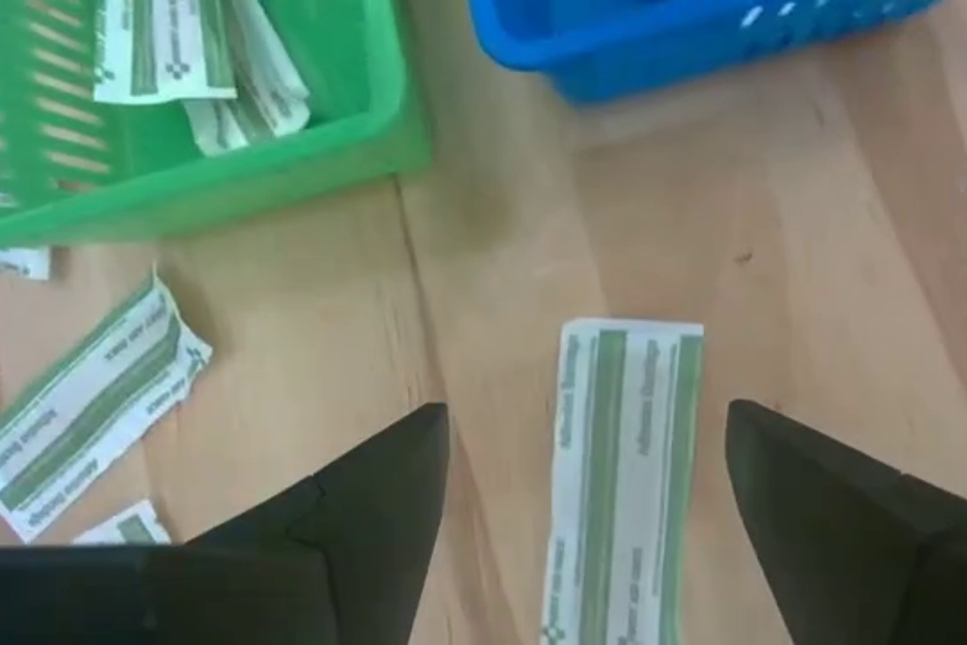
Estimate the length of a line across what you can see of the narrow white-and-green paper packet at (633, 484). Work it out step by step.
Physical size: about 3.5 cm
Opposite edges: (551, 479), (690, 488)
Size in pixels = sqrt((690 - 551)^2 + (488 - 479)^2) = 139 px
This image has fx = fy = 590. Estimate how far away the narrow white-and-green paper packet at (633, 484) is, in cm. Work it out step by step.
Distance = focal length * physical size / size in pixels = 590 * 3.5 / 139 = 14.9 cm
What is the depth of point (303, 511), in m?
0.063
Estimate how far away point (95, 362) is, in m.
0.168
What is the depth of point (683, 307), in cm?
14.7
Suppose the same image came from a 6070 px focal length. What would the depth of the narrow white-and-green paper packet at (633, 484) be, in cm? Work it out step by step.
Distance = focal length * physical size / size in pixels = 6070 * 3.5 / 139 = 152.8 cm
